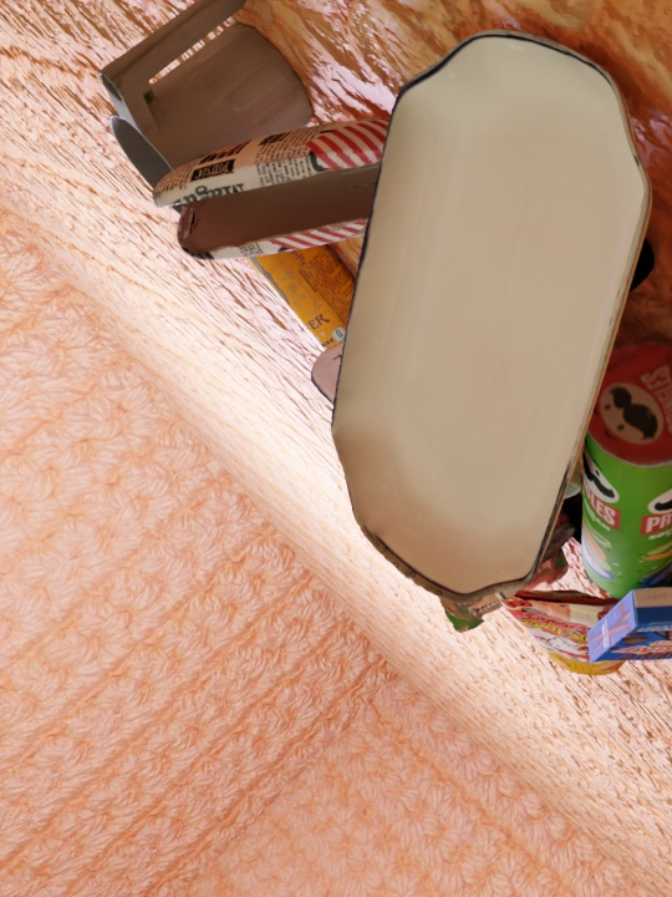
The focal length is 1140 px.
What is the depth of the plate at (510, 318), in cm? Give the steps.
Endpoints: (546, 39), (431, 589)
Actual span ≈ 26.5 cm
Span in the image = √((546 − 431)² + (589 − 39)²) = 562 px
Depth = focal length × actual span ÷ span in the image = 1140 × 26.5 ÷ 562 = 53.8 cm
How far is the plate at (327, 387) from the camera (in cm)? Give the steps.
Endpoints: (319, 354), (508, 594)
Actual span ≈ 20.1 cm
Span in the image = √((508 − 319)² + (594 − 354)²) = 305 px
Depth = focal length × actual span ÷ span in the image = 1140 × 20.1 ÷ 305 = 75.1 cm
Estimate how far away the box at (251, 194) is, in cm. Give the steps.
Endpoints: (153, 196), (383, 153)
Actual span ≈ 13.3 cm
Span in the image = √((383 − 153)² + (196 − 153)²) = 234 px
Depth = focal length × actual span ÷ span in the image = 1140 × 13.3 ÷ 234 = 64.8 cm
